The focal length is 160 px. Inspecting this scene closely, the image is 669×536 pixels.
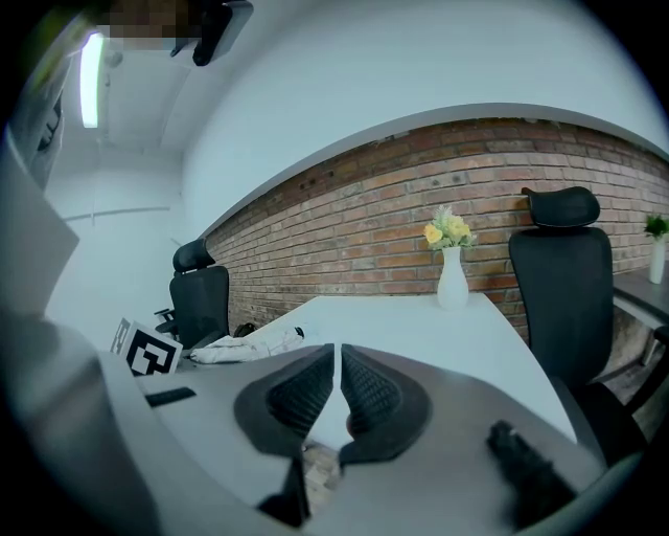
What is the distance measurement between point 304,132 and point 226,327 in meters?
1.090

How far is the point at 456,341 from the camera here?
0.307m

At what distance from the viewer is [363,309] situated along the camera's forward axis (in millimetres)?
620

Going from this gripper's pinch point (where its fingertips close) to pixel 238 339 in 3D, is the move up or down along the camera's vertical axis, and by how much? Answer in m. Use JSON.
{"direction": "down", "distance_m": 0.070}

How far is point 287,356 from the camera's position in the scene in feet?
0.291

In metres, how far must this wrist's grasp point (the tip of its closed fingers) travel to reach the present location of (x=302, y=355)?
0.022

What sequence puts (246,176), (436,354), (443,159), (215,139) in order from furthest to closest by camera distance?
(215,139), (246,176), (443,159), (436,354)

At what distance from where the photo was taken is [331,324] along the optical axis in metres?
0.539

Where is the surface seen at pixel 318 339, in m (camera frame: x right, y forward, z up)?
(-0.057, 0.450, -0.216)

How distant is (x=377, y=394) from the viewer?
0.068 metres

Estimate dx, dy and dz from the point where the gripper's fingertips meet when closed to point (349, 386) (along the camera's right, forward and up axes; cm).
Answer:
(1.5, -1.4, -2.7)

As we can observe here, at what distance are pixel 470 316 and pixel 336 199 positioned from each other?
0.732 metres

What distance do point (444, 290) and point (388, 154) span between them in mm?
595

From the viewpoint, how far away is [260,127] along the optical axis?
0.730 m

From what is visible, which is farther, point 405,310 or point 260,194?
point 260,194

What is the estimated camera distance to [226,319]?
77.0 centimetres

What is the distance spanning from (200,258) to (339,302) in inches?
34.17

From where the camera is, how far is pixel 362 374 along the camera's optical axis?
8.1 cm

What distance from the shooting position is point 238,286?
4.661 ft

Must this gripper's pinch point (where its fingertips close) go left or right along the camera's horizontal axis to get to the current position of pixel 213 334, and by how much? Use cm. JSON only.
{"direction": "left", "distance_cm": 54.0}

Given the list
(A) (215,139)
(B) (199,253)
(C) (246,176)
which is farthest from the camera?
(A) (215,139)

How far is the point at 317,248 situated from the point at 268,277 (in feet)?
1.726

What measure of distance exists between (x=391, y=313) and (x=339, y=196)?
58.1cm

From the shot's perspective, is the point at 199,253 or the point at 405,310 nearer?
the point at 405,310

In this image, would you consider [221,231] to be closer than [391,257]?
No

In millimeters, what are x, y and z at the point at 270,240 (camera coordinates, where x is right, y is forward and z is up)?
(-465, 1044, 192)

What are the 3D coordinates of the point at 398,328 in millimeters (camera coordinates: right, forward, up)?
(182, 434, -178)
